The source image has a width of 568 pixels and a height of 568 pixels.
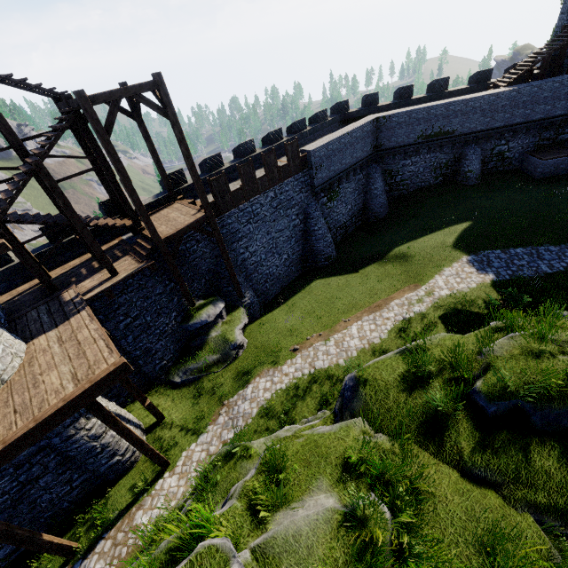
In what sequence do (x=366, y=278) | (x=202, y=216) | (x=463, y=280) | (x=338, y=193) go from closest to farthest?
(x=202, y=216) < (x=463, y=280) < (x=366, y=278) < (x=338, y=193)

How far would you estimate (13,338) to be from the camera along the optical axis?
9805 millimetres

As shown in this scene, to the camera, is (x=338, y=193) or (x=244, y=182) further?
(x=338, y=193)

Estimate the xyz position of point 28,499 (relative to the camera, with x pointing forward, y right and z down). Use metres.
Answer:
(10.04, -9.02, 7.61)

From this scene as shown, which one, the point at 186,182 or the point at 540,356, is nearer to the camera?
the point at 540,356

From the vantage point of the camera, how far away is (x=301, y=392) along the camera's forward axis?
508 inches

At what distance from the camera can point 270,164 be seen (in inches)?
701

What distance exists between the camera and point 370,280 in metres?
20.1

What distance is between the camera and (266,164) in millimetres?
17609

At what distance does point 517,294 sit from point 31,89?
75.8 ft

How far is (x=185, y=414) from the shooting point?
1401 cm

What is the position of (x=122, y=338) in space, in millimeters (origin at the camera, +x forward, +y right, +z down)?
(13539, -7721, 2602)

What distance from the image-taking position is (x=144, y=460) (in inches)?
482

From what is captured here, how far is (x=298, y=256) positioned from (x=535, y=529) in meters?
19.4

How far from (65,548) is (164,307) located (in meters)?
9.43

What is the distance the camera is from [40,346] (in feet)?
32.9

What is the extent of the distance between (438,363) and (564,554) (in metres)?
3.88

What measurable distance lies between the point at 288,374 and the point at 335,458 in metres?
7.41

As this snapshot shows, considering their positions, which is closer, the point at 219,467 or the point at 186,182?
the point at 219,467

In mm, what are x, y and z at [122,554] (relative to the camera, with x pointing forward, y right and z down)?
(9672, -5486, 9203)

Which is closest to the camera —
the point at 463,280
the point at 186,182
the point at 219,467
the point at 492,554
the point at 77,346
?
the point at 492,554

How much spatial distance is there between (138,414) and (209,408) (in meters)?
3.31

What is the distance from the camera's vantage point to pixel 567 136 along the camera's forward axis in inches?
954
